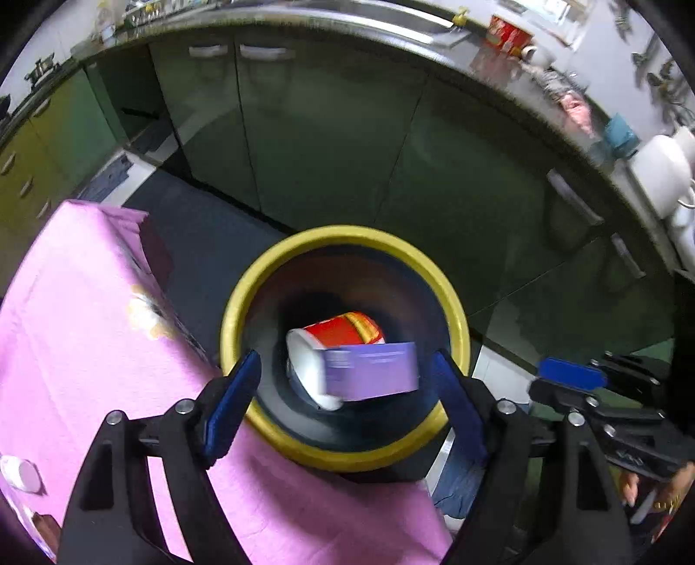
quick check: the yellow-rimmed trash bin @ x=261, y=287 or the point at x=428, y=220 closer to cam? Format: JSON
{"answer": "yellow-rimmed trash bin @ x=261, y=287"}
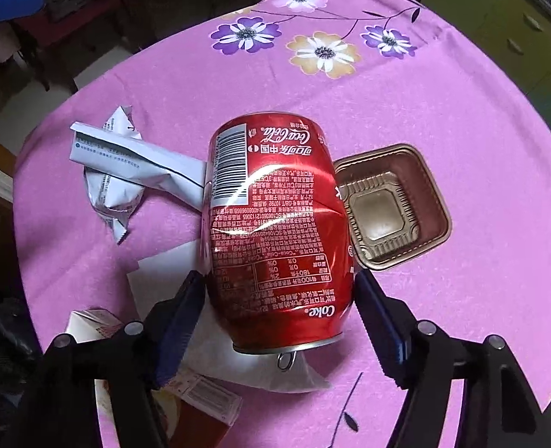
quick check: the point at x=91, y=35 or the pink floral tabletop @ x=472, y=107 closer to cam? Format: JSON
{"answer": "pink floral tabletop @ x=472, y=107"}
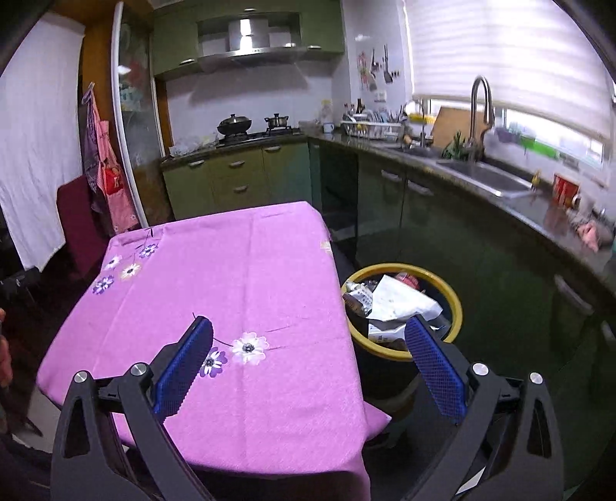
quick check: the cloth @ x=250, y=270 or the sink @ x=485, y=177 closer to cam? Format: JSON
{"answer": "cloth"}
